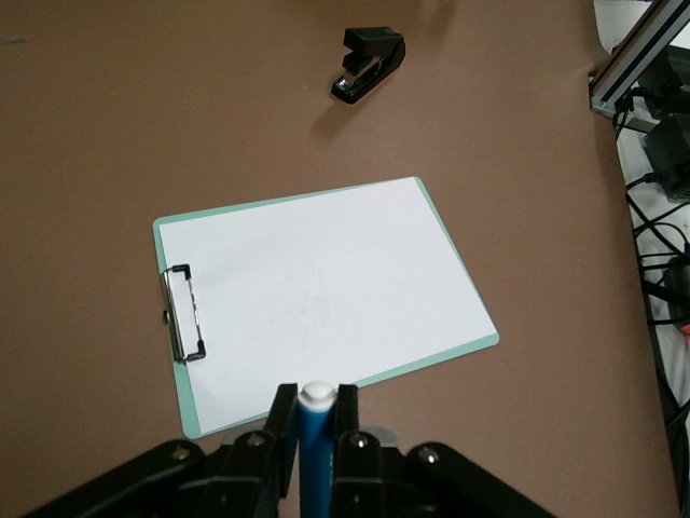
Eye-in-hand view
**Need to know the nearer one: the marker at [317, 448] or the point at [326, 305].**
marker at [317, 448]

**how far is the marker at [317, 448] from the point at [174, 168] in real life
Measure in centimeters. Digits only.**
40.1

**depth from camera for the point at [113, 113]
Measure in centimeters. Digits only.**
49.0

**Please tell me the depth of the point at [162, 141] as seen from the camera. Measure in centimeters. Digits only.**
48.1

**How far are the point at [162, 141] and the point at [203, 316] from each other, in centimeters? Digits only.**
22.8

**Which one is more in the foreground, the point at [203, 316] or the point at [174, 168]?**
point at [203, 316]

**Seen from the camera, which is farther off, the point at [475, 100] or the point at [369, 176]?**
point at [475, 100]

